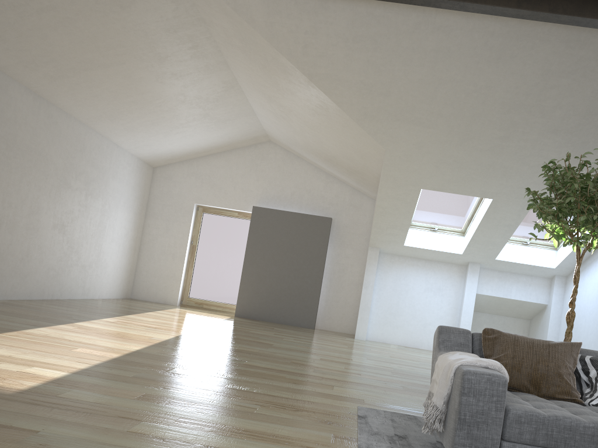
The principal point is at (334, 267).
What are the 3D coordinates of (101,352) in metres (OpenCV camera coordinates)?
(-1.92, 0.70, 4.26)

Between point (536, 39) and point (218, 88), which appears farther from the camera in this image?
point (218, 88)

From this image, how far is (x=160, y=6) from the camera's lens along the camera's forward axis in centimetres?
563

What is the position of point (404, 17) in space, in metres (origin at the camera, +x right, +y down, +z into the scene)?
(0.68, -2.43, 5.04)

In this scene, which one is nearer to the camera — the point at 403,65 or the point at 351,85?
the point at 403,65

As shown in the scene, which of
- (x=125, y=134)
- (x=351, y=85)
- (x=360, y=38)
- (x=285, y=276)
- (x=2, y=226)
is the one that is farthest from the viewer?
(x=285, y=276)

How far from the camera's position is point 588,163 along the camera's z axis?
3.49m

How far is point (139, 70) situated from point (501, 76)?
460 centimetres

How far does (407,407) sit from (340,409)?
2.27ft

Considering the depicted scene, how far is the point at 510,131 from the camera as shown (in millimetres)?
6230

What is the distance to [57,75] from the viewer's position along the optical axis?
6.55 metres

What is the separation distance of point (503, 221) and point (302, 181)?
434 cm

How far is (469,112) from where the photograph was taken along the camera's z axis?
6.06 meters

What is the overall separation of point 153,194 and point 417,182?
19.7ft

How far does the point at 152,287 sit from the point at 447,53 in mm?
7744

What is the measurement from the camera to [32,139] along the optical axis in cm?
694

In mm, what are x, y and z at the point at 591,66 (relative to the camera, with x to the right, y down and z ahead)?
(2579, -2017, 5201)

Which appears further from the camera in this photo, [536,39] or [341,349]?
[341,349]

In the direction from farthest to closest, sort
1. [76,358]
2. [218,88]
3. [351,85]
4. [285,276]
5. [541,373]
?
[285,276], [218,88], [351,85], [76,358], [541,373]

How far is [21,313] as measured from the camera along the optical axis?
19.1ft

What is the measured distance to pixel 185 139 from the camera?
9.67 m

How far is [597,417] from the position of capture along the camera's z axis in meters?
2.32

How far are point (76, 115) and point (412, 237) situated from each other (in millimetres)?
5736
